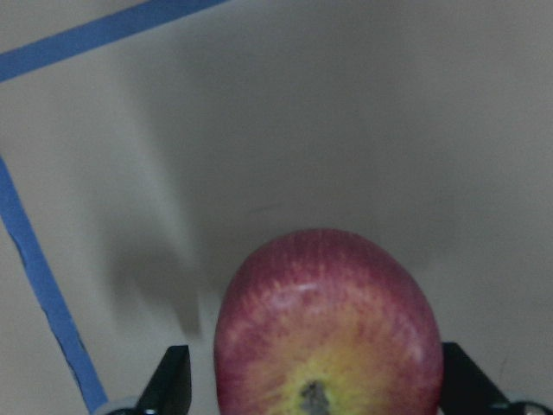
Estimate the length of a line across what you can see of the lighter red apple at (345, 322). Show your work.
Physical span ≈ 7.3 cm
Opposite edges: (218, 322), (435, 322)
Span in the image = 435 - 218 = 217 px
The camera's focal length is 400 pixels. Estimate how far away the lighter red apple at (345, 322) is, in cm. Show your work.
Distance from the camera = focal length × physical span / span in the image = 400 × 7.3 / 217 = 13.5 cm
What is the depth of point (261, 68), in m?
0.16
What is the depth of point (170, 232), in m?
0.17
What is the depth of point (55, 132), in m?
0.16
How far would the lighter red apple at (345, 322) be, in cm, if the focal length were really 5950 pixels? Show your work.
Distance from the camera = focal length × physical span / span in the image = 5950 × 7.3 / 217 = 200.2 cm
